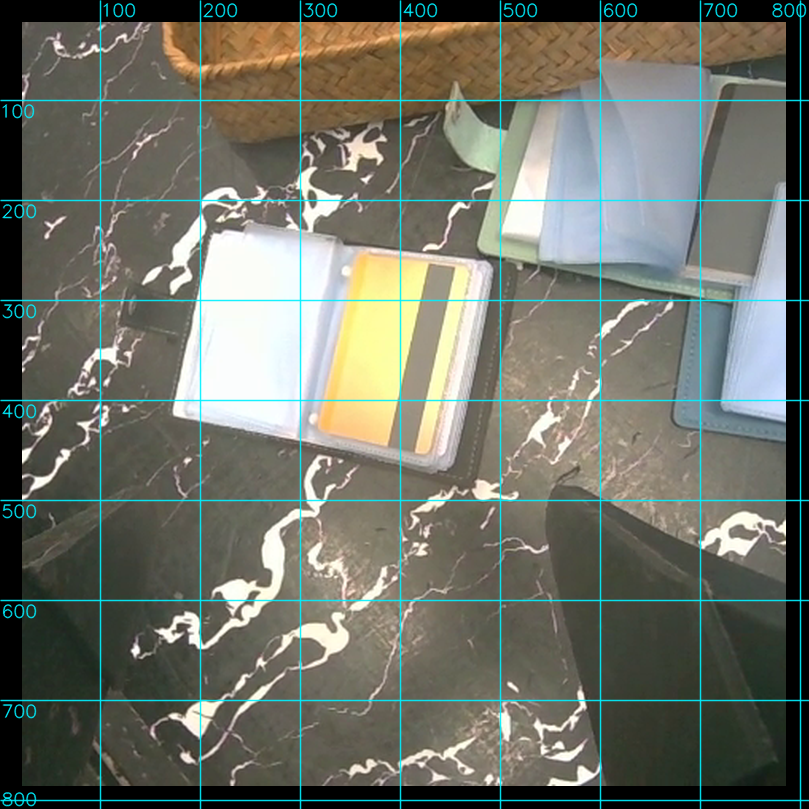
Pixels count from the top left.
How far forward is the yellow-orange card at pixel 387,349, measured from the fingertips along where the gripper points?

0.143 m.

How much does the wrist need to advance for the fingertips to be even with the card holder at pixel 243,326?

0.166 m.

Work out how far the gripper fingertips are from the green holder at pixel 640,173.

0.193 m.

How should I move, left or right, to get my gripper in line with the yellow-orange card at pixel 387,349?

Right.

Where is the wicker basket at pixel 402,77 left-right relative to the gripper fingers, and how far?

Right 0.023 m.

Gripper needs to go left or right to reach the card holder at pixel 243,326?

Left.

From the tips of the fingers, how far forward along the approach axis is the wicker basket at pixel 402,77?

0.221 m.

